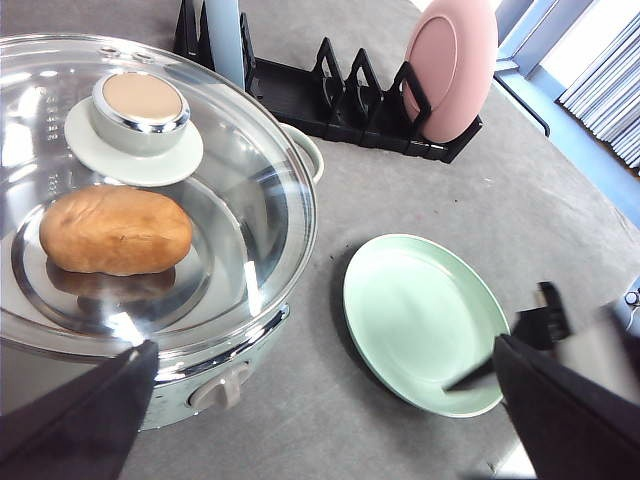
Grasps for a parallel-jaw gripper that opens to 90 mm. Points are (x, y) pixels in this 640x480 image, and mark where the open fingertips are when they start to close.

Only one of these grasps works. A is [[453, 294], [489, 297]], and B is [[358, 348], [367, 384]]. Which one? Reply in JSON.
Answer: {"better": "A", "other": "finger_hits_object"}

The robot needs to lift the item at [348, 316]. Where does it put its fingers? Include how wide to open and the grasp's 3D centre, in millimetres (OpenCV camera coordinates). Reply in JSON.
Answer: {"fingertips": [[354, 379], [371, 353]], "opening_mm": 34, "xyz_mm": [28, 118, 422]}

